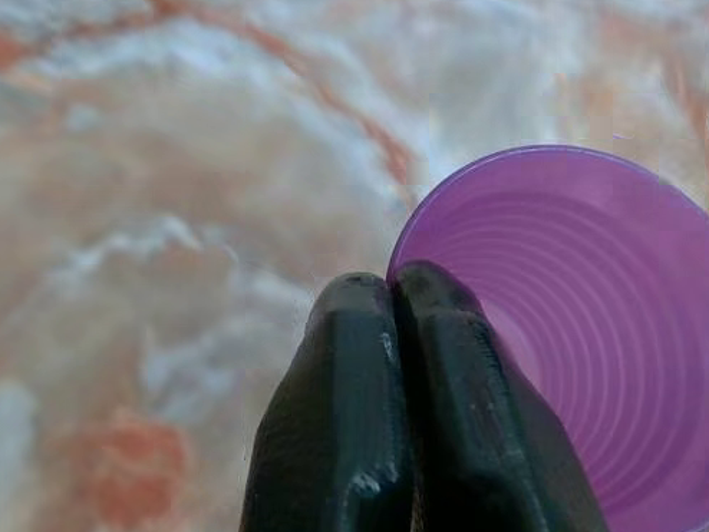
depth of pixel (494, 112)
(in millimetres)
The camera is 351 millimetres from pixel (494, 112).

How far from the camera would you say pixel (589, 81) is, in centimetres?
38.3 centimetres, roughly.

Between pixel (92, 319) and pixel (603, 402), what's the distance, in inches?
That's roughly 7.7 inches.

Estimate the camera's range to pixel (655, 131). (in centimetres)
36.1 centimetres or so.

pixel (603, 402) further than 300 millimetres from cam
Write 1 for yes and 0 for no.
0

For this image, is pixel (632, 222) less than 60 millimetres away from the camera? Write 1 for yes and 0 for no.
0

